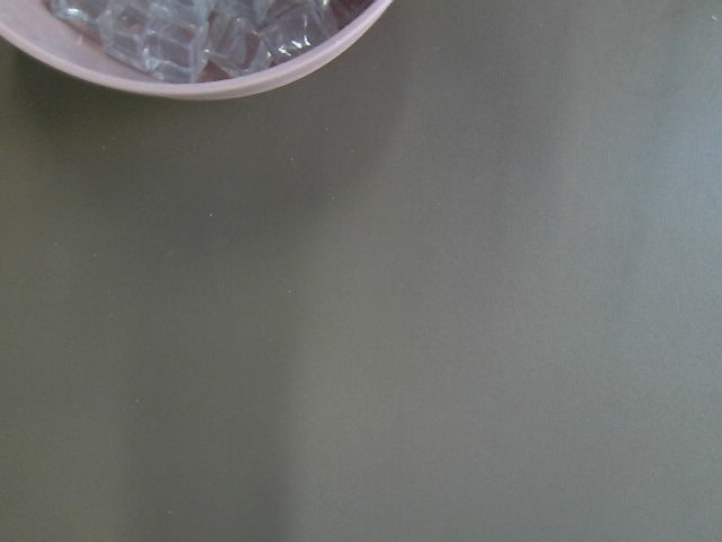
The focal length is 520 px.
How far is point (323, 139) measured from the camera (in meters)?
0.27

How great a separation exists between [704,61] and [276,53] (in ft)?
0.73

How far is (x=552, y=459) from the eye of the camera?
0.28m

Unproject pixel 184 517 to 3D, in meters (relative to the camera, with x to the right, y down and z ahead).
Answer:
(-0.098, 0.137, 0.287)

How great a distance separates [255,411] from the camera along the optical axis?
0.28 m

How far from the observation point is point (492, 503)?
28.7 centimetres

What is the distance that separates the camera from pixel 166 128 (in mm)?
272

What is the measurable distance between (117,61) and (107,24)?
15 millimetres

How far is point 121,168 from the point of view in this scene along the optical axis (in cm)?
27.3

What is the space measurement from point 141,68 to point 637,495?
13.08 inches

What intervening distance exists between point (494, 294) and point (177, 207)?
0.17 metres

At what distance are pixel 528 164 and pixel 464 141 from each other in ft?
0.12

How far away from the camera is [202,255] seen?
10.90 inches

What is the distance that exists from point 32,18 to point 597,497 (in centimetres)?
35.3

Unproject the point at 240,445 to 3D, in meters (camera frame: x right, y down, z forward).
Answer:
(-0.066, 0.096, 0.284)

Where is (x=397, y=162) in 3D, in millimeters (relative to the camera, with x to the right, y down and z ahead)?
(19, -56, 274)

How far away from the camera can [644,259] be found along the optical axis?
27.8 centimetres

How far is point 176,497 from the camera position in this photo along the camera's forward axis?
286 mm
